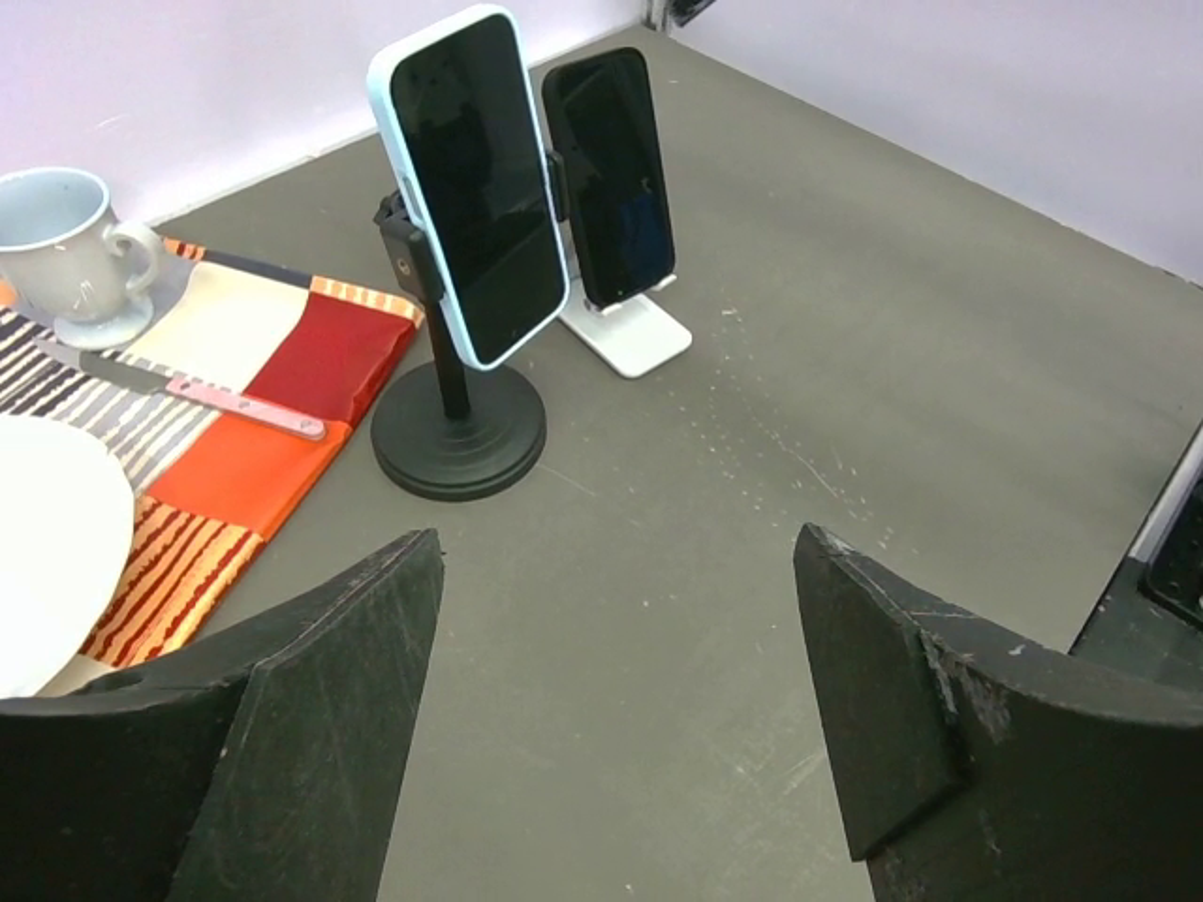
the dark phone at x=461, y=94 distance from viewpoint	29.2 cm.
nearer to lens (the white stand / the black phone at x=598, y=108)	The black phone.
the dark phone at x=461, y=94 measured length	13.9 cm.
